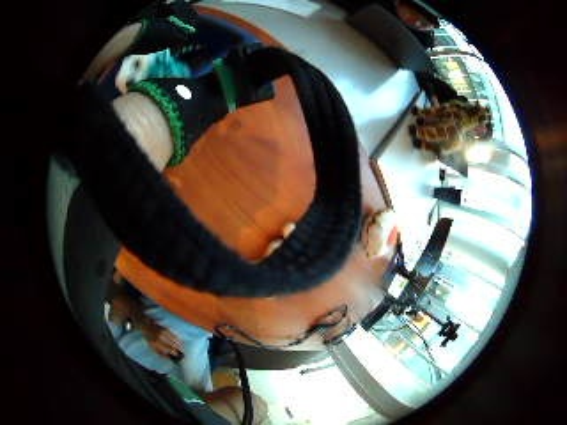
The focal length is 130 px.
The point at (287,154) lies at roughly 20.7 centimeters from the camera.
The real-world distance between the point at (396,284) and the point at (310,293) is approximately 44.1 centimeters.
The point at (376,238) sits 24.6 centimeters from the camera.
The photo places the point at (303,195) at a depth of 23.1 centimeters.
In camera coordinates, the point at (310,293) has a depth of 29.6 centimeters.
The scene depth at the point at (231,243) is 20.6 centimeters.
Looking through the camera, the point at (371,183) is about 28.4 centimeters away.
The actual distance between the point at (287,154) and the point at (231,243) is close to 17.2 centimeters.
